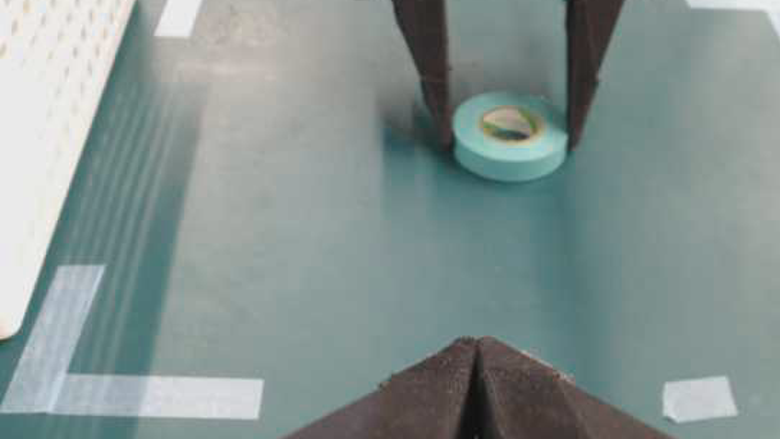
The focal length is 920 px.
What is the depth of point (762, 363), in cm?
34.2
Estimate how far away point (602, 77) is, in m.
0.464
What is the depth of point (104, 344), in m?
0.332
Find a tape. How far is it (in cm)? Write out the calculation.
Position in the image: (513, 140)
Endpoints: (455, 137), (567, 137)
Span in pixels = 567 - 455 = 112 px
Physical span ≈ 5.1 cm
Depth = focal length × physical span / span in pixels = 920 × 5.1 / 112 = 41.9 cm
